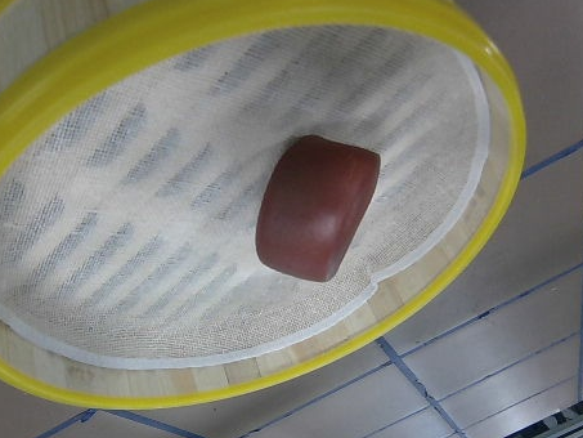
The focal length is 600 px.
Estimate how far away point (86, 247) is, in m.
0.240
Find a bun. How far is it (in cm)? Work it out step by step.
Location: (317, 206)
Endpoints: (289, 275), (338, 141)
Size in pixels = √((338 - 289)² + (275 - 141)²) = 143 px
Physical size ≈ 6.3 cm
Distance from the camera = focal length · physical size / size in pixels = 600 · 6.3 / 143 = 26.4 cm
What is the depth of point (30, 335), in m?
0.253
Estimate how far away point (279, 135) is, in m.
0.232
